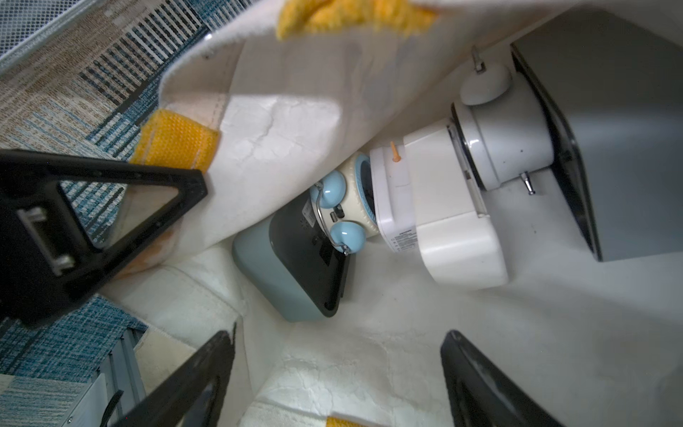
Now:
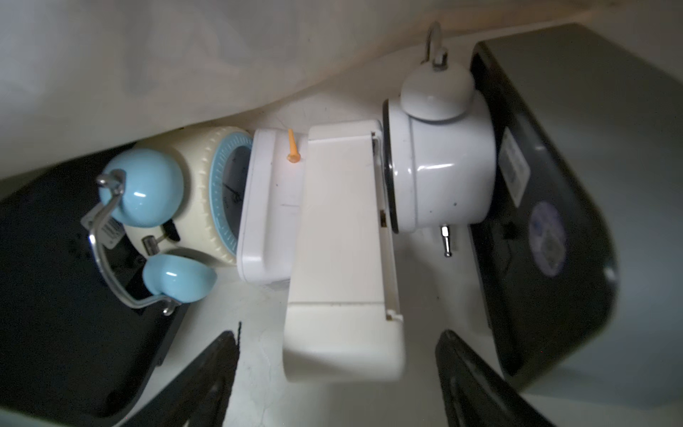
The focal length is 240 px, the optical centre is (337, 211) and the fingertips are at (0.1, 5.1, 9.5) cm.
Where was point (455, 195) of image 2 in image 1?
[519, 144]
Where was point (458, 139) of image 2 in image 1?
[510, 108]
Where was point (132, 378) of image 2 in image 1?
[332, 297]
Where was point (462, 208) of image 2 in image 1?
[529, 152]
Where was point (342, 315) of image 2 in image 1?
[450, 222]
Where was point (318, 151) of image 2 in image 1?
[412, 148]
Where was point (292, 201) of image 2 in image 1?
[402, 183]
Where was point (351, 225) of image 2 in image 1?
[445, 177]
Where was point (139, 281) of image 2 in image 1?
[329, 239]
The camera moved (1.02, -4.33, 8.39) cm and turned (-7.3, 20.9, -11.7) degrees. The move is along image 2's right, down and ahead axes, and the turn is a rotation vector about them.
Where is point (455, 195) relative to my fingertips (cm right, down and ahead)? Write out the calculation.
Same point in image 1: (519, 144)
Lens distortion: small, but non-square pixels can throw off triangulation
Estimated depth ≈ 11.7 cm
Right of the camera = (x - centre x) * depth / focal length = (455 - 337) * 11.7 / 240 = 5.8 cm
Down from the camera = (y - centre y) * depth / focal length = (195 - 211) * 11.7 / 240 = -0.8 cm
Offset = (right, down, depth) - fingertips = (5.8, -0.8, 11.7) - (0.1, 5.1, 9.5) = (5.7, -5.9, 2.2) cm
Would closing now pinch that exact spot? no
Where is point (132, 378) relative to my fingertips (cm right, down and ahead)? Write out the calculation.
Same point in image 1: (332, 297)
Lens distortion: small
Without the rotation = (332, 297) rotated by (7.3, -20.9, 11.7) degrees = (226, 258)
Shift in y = 258 - 378 = -120 px
Pixels from centre = 258 - 211 = 47 px
Depth = (focal length * move down - pixels from centre * move ahead) / shift = (240 * (-4.33) - 47 * 8.39) / (-120) = (-1039.2 - 394.33) / (-120) = -1433.53 / (-120) = 11.9 cm
Right of the camera ≈ -10.2 cm
Down from the camera ≈ 7.7 cm
Offset = (right, down, depth) - fingertips = (-10.2, 7.7, 11.9) - (0.1, 5.1, 9.5) = (-10.3, 2.6, 2.4) cm
Would closing now pinch that exact spot? no
